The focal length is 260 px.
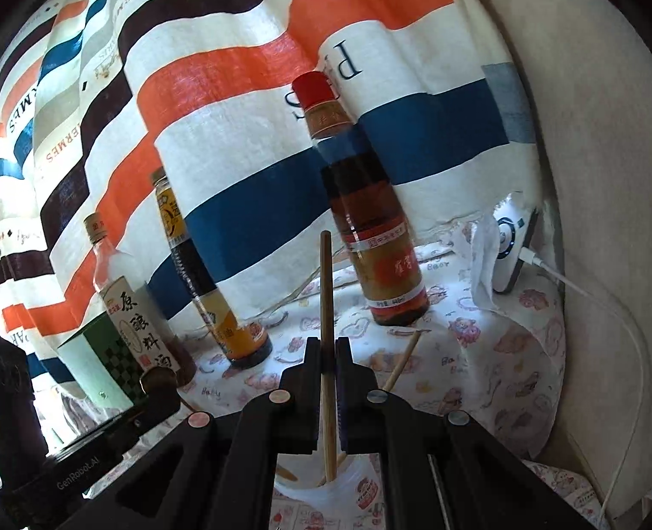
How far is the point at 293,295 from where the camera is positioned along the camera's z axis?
0.228m

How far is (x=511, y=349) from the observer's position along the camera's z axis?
7.51 inches

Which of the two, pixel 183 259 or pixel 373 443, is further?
pixel 183 259

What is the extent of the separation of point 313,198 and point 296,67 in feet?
0.481

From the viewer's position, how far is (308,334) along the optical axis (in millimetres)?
296

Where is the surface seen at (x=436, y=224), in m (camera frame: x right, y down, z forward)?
(0.090, -0.034, 0.200)

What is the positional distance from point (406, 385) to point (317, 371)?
0.163m

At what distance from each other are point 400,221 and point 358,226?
3.8cm

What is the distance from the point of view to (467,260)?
26.3cm

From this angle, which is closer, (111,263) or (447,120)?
(447,120)

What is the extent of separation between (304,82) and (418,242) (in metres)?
0.181

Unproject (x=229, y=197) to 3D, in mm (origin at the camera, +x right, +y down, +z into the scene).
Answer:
(-76, -54, 193)

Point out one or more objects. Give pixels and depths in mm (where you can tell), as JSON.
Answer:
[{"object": "white cup", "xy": [349, 480], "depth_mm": 152}, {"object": "wooden chopstick", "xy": [326, 279], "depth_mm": 132}, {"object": "cable", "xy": [529, 256]}]

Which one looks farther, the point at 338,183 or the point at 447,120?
the point at 338,183

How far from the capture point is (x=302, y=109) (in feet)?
0.709

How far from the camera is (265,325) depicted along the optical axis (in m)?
0.332

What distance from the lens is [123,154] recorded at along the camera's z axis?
235mm

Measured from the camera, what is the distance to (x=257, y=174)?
0.204 m
